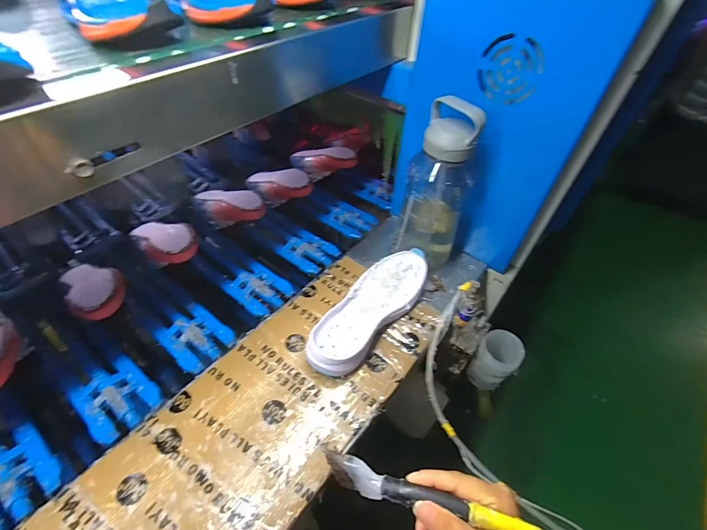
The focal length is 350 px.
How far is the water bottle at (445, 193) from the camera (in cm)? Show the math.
Endpoints: (478, 107), (429, 269)
Actual size ≈ 30.4 cm
Size in pixels = √((478 - 429)² + (269 - 107)²) = 169 px
Depth = focal length × actual size / size in pixels = 350 × 30.4 / 169 = 63.0 cm
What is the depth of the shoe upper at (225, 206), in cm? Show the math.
Endpoints: (197, 207), (266, 208)
Actual size ≈ 14.8 cm
Size in pixels = √((266 - 197)² + (208 - 207)²) = 69 px
Depth = focal length × actual size / size in pixels = 350 × 14.8 / 69 = 75.1 cm
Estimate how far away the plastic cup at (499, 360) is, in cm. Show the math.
Endpoints: (510, 332), (482, 390)
Actual size ≈ 12.6 cm
Size in pixels = √((510 - 482)² + (390 - 332)²) = 64 px
Depth = focal length × actual size / size in pixels = 350 × 12.6 / 64 = 68.9 cm
